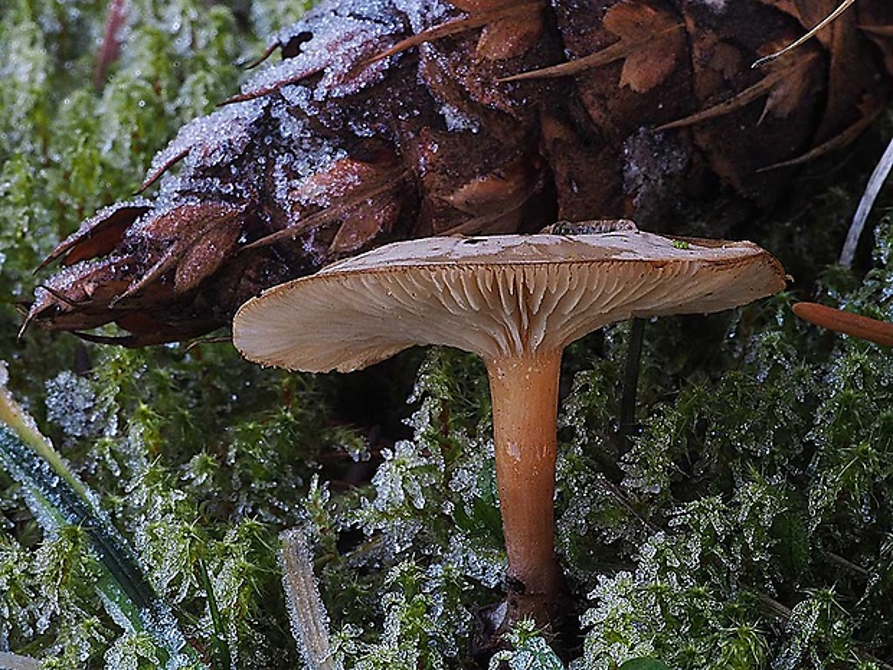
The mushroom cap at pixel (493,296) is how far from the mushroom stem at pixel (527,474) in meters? 0.018 metres
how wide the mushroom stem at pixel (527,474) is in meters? 0.005 metres
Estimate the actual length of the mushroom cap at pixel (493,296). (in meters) 0.044 metres
